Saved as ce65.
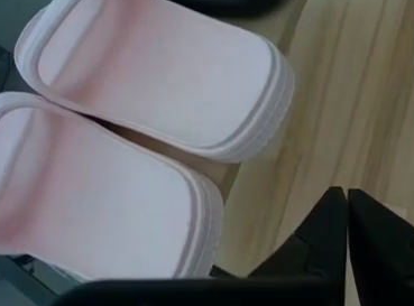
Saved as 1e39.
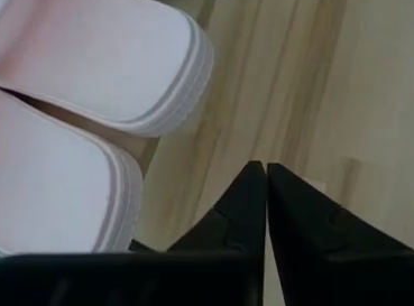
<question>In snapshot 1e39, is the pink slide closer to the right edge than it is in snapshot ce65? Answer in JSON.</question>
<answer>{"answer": "no"}</answer>
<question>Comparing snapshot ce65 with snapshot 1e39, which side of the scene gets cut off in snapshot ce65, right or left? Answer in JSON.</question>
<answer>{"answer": "right"}</answer>
